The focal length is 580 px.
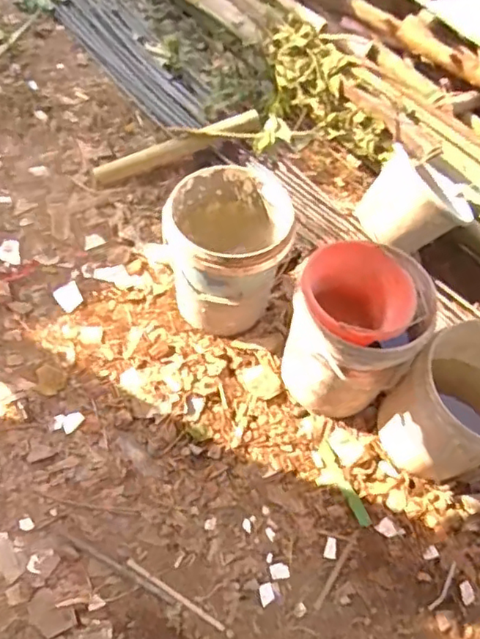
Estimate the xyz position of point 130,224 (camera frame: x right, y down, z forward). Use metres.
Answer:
(-0.338, -0.290, 1.792)

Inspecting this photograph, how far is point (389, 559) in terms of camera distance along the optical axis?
4.351 feet

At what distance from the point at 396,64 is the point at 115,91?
1.039m

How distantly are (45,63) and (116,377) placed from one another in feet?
4.267

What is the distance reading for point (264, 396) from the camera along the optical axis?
1523mm

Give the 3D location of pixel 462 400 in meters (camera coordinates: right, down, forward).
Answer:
(0.524, 0.193, 1.392)

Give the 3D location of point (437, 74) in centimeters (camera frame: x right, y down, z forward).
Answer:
(72.3, -90.0, 222.3)

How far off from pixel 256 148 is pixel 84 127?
1.965 ft

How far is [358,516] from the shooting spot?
136.9 cm

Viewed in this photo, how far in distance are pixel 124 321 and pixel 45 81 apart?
3.499ft

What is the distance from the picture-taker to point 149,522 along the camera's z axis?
132.8cm

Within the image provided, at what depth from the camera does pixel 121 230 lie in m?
1.776

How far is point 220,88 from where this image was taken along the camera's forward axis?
2.239m

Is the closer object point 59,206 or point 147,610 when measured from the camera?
point 147,610

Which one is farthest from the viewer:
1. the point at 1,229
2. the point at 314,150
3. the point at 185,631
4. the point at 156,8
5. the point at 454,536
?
the point at 156,8

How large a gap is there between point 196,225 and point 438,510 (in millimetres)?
964

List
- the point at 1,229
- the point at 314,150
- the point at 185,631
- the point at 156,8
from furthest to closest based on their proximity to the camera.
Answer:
the point at 156,8 > the point at 314,150 > the point at 1,229 > the point at 185,631

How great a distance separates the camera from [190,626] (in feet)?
4.005

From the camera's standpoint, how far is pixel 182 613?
4.048 ft

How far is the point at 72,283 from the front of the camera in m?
1.656

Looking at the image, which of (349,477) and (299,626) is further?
(349,477)

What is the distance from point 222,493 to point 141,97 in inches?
56.96
